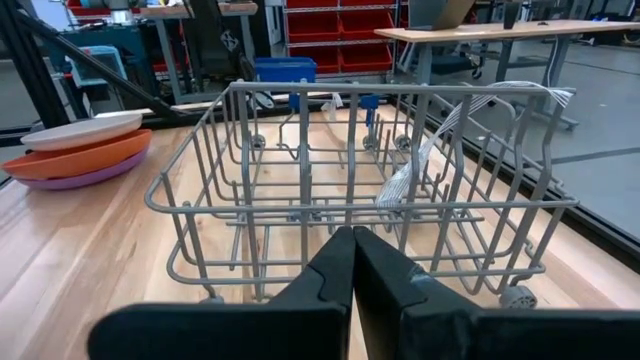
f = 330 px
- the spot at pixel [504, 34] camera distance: 2.142 m
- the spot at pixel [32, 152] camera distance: 0.547 m
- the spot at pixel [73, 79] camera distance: 2.139 m
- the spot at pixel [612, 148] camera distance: 2.260 m
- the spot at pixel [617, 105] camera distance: 2.990 m
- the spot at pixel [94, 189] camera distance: 0.479 m
